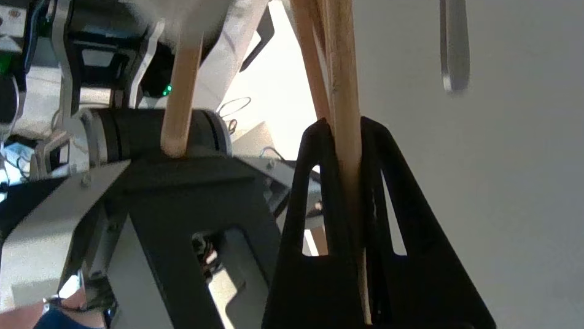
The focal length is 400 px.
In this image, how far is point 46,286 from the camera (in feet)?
1.300

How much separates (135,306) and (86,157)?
16.9cm

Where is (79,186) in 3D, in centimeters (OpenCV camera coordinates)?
(-19.2, 1.9, 36.9)

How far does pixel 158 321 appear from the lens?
0.359 meters

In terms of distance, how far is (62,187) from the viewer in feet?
1.185

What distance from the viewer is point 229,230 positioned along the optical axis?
429 millimetres

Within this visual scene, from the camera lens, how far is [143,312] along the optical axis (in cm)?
38.3

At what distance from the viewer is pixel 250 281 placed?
42.8 centimetres

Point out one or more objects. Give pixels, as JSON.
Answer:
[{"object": "grey spoon", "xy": [453, 15]}, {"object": "wooden chopsticks", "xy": [338, 64]}]

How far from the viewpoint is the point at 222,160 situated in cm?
46.9

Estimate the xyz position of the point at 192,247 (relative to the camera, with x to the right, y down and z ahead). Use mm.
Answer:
(-94, 78, 385)

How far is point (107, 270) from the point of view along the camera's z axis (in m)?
0.437
